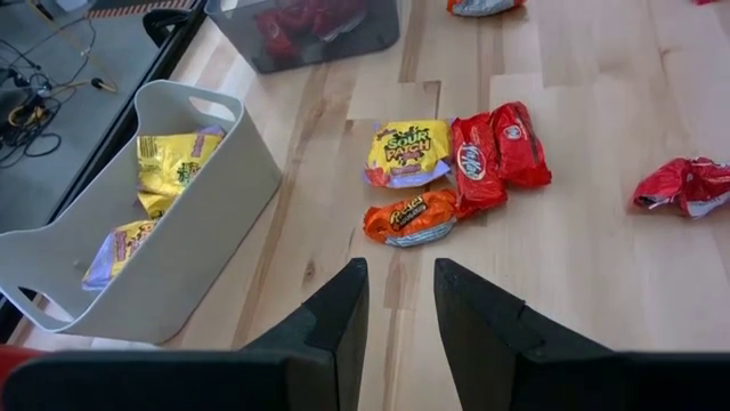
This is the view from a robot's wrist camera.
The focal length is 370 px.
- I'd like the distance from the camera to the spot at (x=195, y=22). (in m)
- Close to 0.519 metres.
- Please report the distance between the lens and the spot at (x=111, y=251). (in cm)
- It's about 28.6 centimetres away.
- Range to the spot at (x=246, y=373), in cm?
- The camera is 3.5 centimetres from the spot at (x=246, y=373).
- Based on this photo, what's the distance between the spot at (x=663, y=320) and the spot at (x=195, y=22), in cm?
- Estimated: 61.1 centimetres.
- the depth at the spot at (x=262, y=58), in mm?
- Looks like 408 millimetres.
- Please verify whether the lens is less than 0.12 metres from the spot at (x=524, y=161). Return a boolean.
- false
